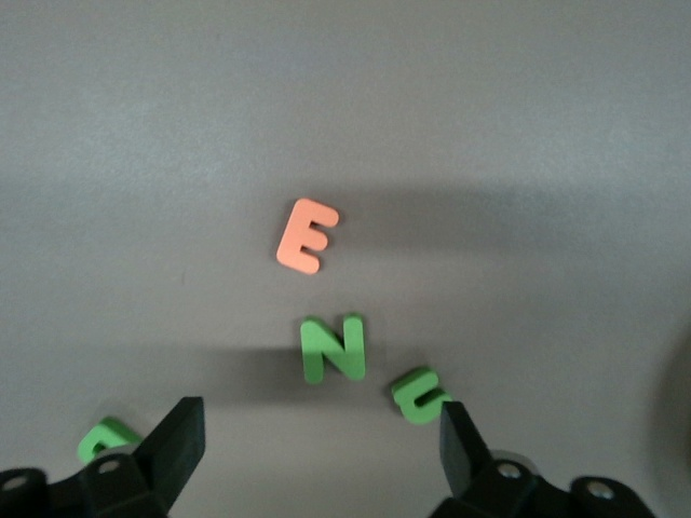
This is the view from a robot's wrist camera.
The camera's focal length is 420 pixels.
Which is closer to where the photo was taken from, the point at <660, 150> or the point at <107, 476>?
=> That's the point at <107, 476>.
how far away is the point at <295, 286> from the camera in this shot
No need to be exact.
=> Roughly 20 cm.
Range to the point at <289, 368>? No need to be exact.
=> Somewhere near 21 cm.
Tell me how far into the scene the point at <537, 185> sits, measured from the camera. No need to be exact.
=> Around 20 cm.
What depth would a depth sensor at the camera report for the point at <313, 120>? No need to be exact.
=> The point at <313, 120> sits about 19 cm away.
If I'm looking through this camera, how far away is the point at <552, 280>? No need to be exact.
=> Depth: 21 cm.
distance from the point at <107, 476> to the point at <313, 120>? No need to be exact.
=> About 15 cm.
